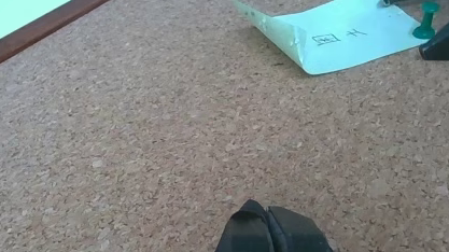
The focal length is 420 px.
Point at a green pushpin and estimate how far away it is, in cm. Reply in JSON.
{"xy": [422, 32], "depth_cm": 16.5}
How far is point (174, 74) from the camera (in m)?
0.169
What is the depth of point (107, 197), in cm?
12.6
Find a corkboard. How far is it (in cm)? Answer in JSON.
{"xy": [64, 192], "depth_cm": 13.0}
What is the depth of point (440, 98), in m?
0.140
